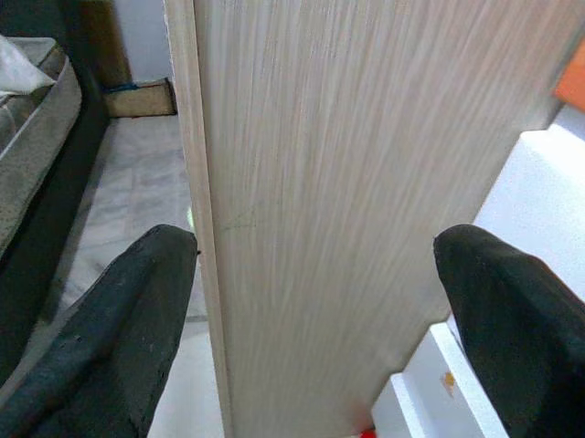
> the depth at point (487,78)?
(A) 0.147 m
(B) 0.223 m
B
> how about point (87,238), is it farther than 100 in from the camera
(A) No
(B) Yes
A
